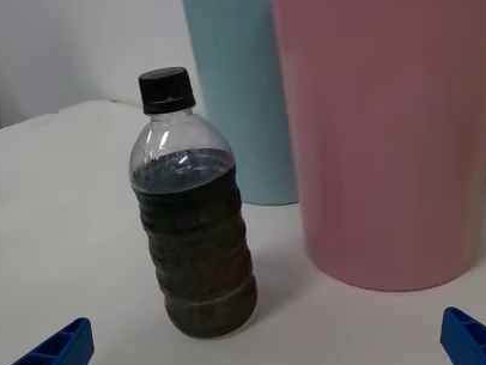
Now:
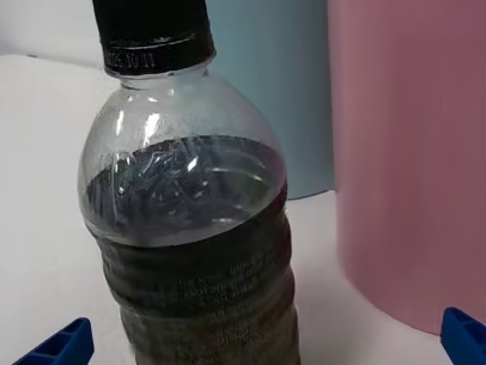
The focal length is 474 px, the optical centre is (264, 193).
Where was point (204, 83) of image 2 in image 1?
[189, 117]
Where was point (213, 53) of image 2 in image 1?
[194, 104]
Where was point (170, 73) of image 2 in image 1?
[173, 113]
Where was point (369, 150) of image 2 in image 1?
[303, 161]
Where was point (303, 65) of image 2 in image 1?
[286, 110]
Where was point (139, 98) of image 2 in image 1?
[158, 125]
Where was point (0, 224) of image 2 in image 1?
[84, 215]
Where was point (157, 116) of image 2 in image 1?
[166, 133]
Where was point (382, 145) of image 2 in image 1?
[308, 157]
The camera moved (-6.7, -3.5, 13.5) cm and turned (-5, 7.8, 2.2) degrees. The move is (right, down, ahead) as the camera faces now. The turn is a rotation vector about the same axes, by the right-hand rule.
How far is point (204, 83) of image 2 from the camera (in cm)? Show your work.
In image 1: (189, 117)
Lens distortion: small
Corrected for the turn = (189, 117) rotated by (5, -7.8, -2.2) degrees = (115, 75)
Shift in x = 115 - 204 = -89 px
Pixels from centre = 115 - 264 = -149 px
Depth = (focal length * move right - pixels from centre * move ahead) / shift = (474 * (-6.7) - (-149) * 13.5) / (-89) = (-3175.8 - (-2011.5)) / (-89) = -1164.3 / (-89) = 13.1 cm
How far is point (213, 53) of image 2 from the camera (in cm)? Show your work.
In image 1: (194, 104)
Lens distortion: small
Corrected for the turn = (194, 104) rotated by (5, -7.8, -2.2) degrees = (120, 61)
Shift in x = 120 - 213 = -93 px
Pixels from centre = 120 - 264 = -144 px
Depth = (focal length * move right - pixels from centre * move ahead) / shift = (474 * (-6.7) - (-144) * 13.5) / (-93) = (-3175.8 - (-1944)) / (-93) = -1231.8 / (-93) = 13.2 cm
